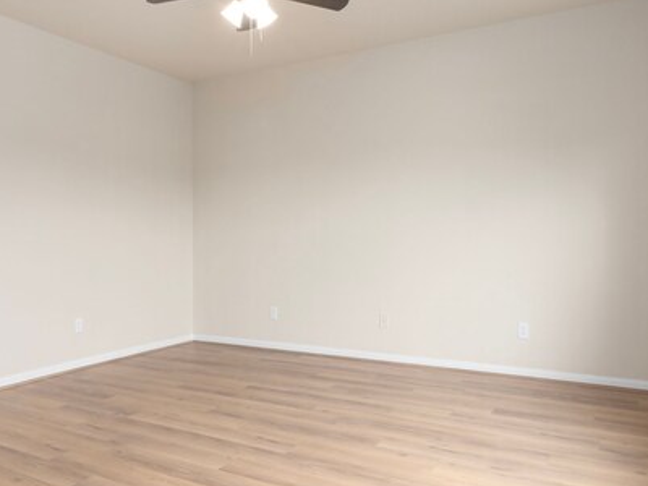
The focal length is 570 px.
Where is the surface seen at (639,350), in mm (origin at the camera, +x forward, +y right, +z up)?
(4187, 2178, -751)

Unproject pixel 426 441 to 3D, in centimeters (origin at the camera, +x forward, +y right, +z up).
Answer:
(308, 54, -105)

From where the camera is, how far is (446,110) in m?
4.79

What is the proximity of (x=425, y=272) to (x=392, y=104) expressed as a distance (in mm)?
1478

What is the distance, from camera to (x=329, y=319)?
5274 mm

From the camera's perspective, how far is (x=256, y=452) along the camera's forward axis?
9.41ft

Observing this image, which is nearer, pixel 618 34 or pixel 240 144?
pixel 618 34

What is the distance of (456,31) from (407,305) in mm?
2274

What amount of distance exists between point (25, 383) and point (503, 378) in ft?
11.9

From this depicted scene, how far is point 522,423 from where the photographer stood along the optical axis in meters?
3.40

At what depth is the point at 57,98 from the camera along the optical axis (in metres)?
4.43

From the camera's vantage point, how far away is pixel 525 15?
4.43m

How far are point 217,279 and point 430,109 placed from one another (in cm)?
268

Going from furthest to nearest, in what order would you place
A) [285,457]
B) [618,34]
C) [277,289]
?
[277,289] → [618,34] → [285,457]

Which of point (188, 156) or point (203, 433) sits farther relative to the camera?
point (188, 156)

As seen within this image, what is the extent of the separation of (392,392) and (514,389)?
86 centimetres

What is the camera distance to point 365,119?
511 cm

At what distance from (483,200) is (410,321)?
117 cm

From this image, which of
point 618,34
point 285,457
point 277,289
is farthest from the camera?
point 277,289

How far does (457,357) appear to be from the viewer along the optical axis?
4.74m

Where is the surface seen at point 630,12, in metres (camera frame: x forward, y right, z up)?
(4.18, 2.12, 1.61)

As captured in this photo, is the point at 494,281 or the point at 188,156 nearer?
the point at 494,281

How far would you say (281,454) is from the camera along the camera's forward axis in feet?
9.37
